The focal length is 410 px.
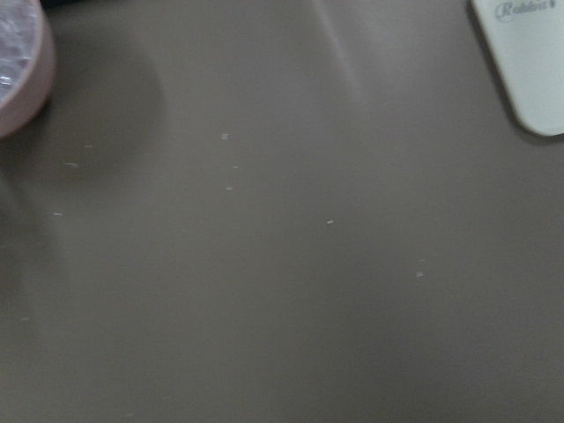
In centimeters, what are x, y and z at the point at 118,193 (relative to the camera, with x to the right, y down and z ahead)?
(-17.4, -2.2, 43.5)

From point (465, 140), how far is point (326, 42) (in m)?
0.20

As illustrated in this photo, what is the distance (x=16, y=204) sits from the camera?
425 mm

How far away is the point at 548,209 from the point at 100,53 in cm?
53.9

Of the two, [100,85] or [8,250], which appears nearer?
[8,250]

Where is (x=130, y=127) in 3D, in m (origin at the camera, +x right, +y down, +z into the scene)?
(-0.166, -0.095, 0.449)

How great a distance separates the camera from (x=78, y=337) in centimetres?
40.6

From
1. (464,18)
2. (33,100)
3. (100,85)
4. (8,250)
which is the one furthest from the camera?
(464,18)

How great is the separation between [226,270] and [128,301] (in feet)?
0.34

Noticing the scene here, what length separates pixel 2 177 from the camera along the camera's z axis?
429 millimetres

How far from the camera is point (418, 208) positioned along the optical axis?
1.492 ft

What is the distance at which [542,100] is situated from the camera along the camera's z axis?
1.588 feet

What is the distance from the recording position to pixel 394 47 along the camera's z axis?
0.49 meters

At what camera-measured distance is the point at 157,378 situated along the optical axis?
0.40 metres

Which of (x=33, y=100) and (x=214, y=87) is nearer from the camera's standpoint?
(x=33, y=100)

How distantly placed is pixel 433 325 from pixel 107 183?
0.38 metres

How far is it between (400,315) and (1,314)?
405mm

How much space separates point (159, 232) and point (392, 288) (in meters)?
0.25

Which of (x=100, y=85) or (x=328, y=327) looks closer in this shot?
(x=328, y=327)

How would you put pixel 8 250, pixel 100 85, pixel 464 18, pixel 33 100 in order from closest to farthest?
1. pixel 33 100
2. pixel 8 250
3. pixel 100 85
4. pixel 464 18

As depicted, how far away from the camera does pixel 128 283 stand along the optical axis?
419mm

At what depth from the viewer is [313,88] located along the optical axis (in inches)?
18.62

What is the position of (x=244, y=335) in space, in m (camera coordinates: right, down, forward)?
(-0.039, 0.123, 0.417)
